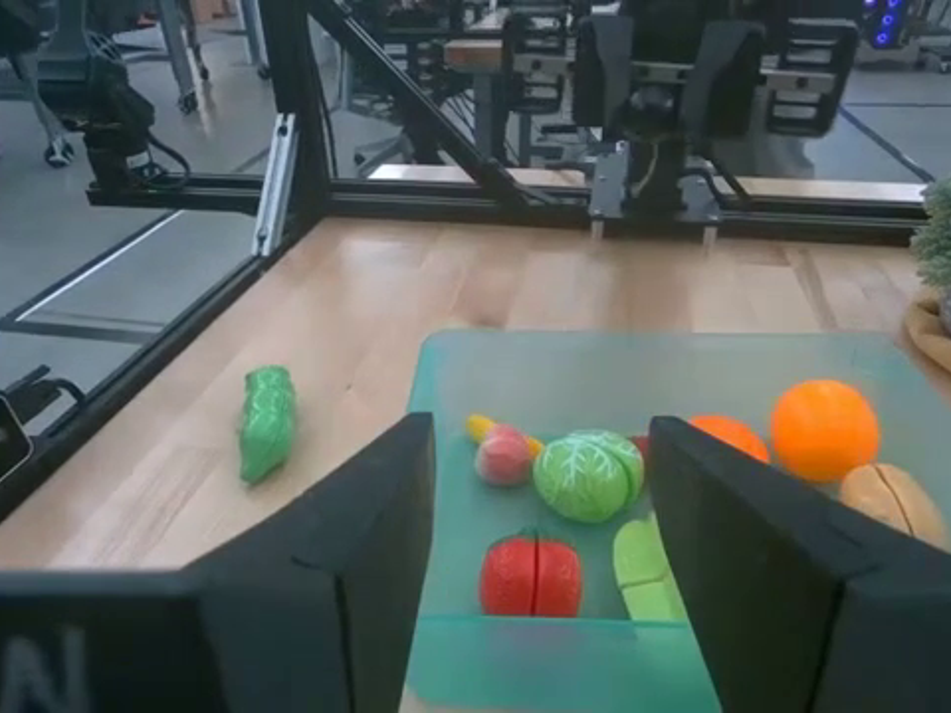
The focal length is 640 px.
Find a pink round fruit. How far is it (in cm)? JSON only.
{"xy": [502, 464], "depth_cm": 33.9}
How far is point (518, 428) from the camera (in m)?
0.384
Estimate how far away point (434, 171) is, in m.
0.760
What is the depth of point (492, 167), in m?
0.640
